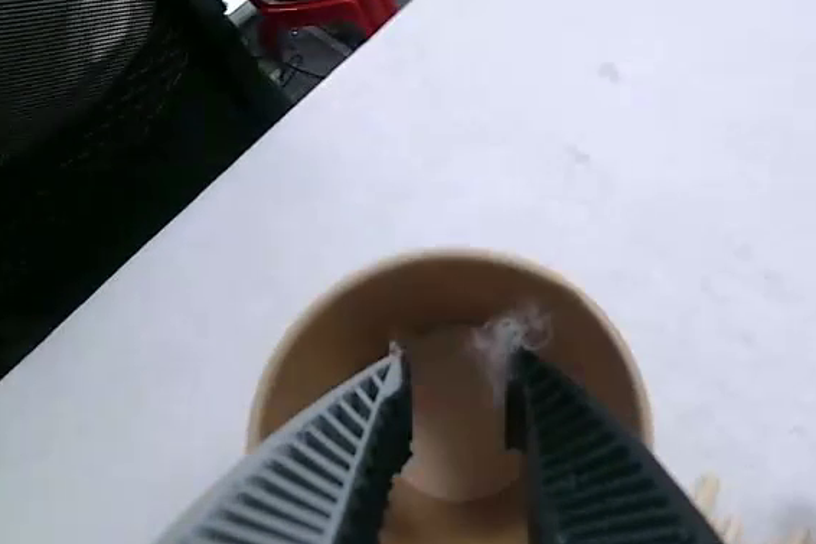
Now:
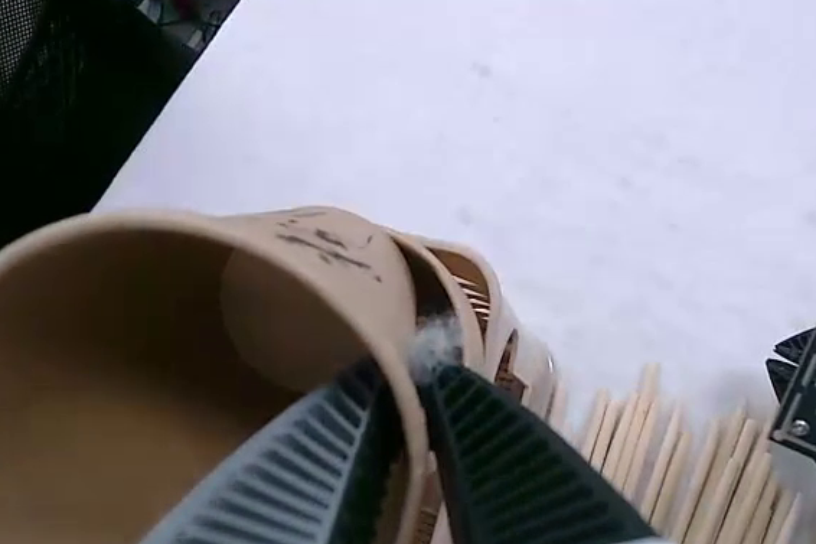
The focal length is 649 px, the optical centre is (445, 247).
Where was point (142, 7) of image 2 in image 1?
[244, 39]
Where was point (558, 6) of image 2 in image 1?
[663, 108]
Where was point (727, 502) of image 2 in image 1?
out of view
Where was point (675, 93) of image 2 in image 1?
[770, 210]
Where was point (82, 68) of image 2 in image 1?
[181, 81]
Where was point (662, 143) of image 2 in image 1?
[751, 256]
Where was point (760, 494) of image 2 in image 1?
out of view
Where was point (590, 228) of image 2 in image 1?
[666, 326]
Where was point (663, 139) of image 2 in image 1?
[753, 252]
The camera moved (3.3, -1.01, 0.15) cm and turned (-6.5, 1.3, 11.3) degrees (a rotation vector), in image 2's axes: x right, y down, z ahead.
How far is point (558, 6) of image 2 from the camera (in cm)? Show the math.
Same point in image 1: (663, 108)
Lens distortion: small
Corrected for the turn = (663, 108) rotated by (6.5, -1.3, -11.3) degrees = (615, -10)
Parallax in x = 615 - 558 = 57 px
Pixels from centre = 615 - 445 = 170 px
Depth = (focal length * move right - pixels from centre * move ahead) / parallax = (649 * 3.3 - 170 * 0.15) / 57 = (2141.7 - 25.5) / 57 = 2116.2 / 57 = 37.1 cm
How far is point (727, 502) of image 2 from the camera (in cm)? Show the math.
Same point in image 1: out of view, so can't triangulate
Depth: about 29.1 cm
